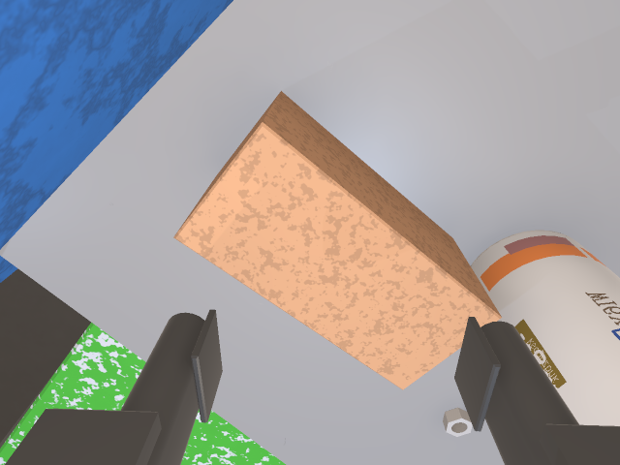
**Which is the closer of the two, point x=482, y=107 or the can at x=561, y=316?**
can at x=561, y=316

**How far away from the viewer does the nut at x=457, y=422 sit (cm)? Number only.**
27.1

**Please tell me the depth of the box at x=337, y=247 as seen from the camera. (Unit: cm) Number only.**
13.8

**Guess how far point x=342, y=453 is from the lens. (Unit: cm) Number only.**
29.1

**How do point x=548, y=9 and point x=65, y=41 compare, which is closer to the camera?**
point x=548, y=9

